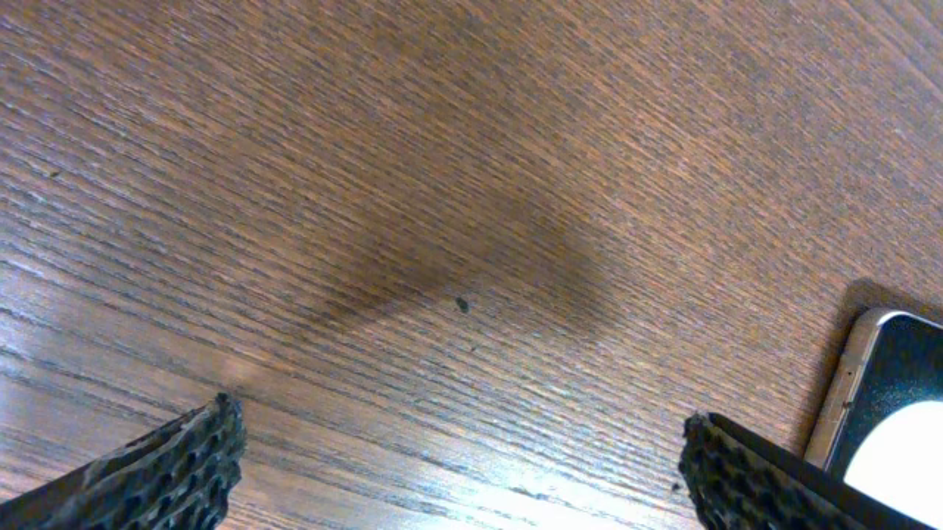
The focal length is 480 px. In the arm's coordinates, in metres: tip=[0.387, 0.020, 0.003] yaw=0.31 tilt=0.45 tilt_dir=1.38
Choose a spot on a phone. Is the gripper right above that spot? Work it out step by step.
Phone: pixel (875, 448)
Where the gripper would land: (453, 408)
Offset right in the picture: about 0.121 m
Offset up in the picture: about -0.019 m
Picture right, in the arm's axes = (cos(yaw), sin(yaw)) = (cos(0.31), sin(0.31)) = (0.952, 0.305)
Picture up, in the arm's axes = (-sin(yaw), cos(yaw)) = (-0.305, 0.952)
Move = offset right * picture right + offset up * picture up = 0.121 * (0.952, 0.305) + (-0.019) * (-0.305, 0.952) = (0.121, 0.019) m
New position = tip + move = (0.387, 0.020) + (0.121, 0.019) = (0.508, 0.039) m
Distance to move = sqrt(0.121^2 + 0.019^2) = 0.122 m
Lined up (within 0.02 m)? 0.122 >= 0.02, so no
